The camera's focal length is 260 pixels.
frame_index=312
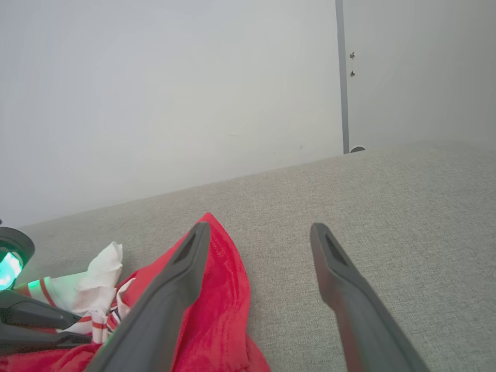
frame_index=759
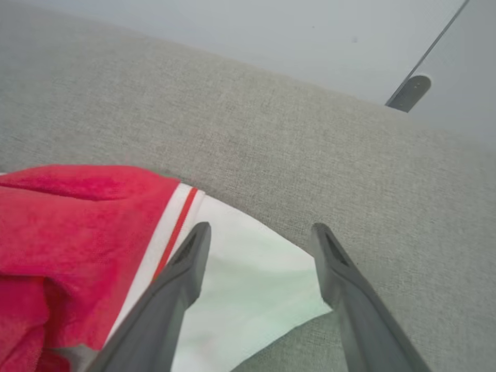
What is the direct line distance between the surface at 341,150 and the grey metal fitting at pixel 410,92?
34 centimeters
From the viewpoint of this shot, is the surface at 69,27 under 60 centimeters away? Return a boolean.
True
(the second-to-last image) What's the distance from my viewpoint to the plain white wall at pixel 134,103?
55 centimeters
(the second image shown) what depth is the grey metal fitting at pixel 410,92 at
46 centimeters
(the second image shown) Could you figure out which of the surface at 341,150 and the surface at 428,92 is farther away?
The surface at 428,92
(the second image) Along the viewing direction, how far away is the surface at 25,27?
25 centimeters
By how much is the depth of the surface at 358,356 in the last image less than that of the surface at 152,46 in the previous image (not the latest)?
45 centimeters
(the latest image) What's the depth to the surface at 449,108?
46 centimeters
